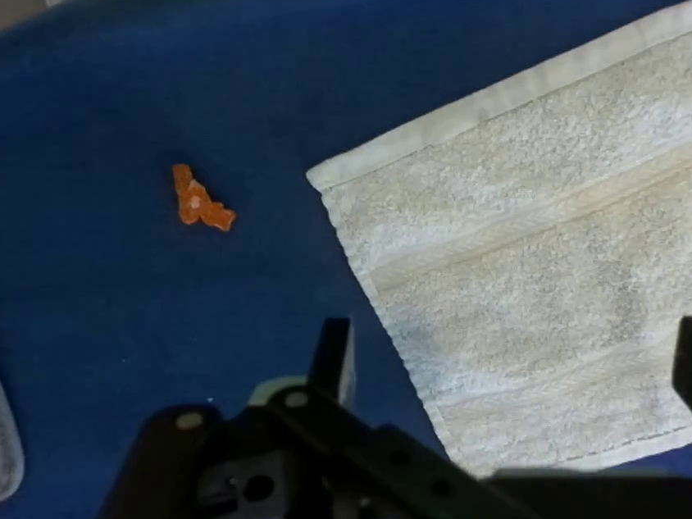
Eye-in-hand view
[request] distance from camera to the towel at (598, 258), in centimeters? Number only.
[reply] 31.0
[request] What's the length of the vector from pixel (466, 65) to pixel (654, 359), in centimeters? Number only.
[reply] 19.0
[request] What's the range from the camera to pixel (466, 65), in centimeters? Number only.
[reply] 29.5
